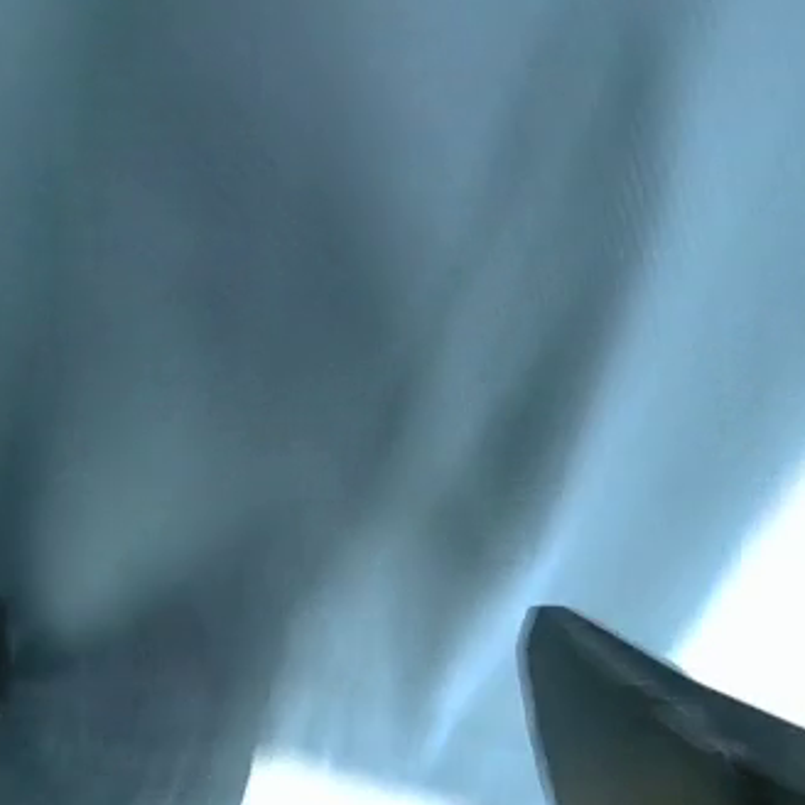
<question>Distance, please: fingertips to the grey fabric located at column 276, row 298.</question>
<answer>4.9 centimetres in a straight line.</answer>
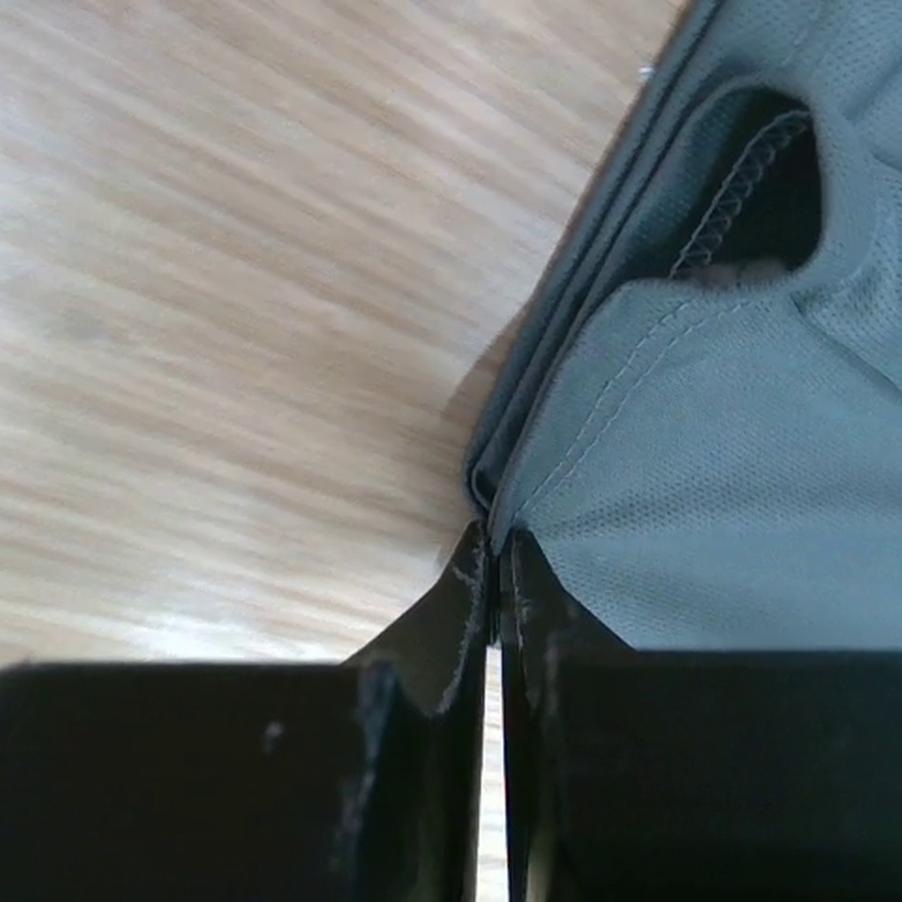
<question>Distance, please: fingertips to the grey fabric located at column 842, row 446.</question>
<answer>8.1 centimetres in a straight line.</answer>
